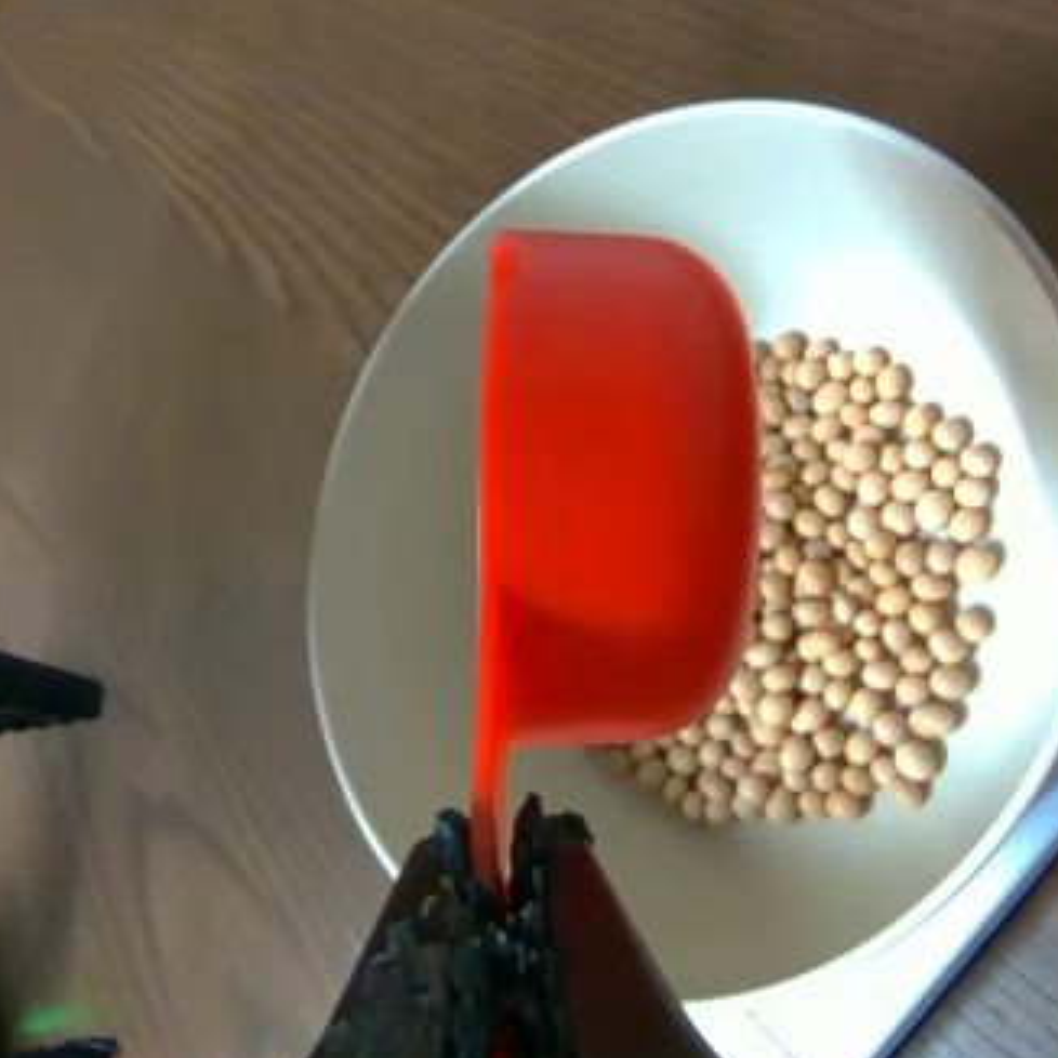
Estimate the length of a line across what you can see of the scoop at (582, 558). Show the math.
Physical span ≈ 2.7 cm
Endpoints: (480, 557), (755, 562)
Span in the image = √((755 - 480)² + (562 - 557)²) = 275 px
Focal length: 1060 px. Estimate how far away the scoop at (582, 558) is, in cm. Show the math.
Distance from the camera = focal length × physical span / span in the image = 1060 × 2.7 / 275 = 10.4 cm
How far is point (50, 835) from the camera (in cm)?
50.5
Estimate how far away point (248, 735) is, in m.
0.418
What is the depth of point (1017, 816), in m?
0.140
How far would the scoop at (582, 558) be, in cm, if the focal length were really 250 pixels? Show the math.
Distance from the camera = focal length × physical span / span in the image = 250 × 2.7 / 275 = 2.5 cm
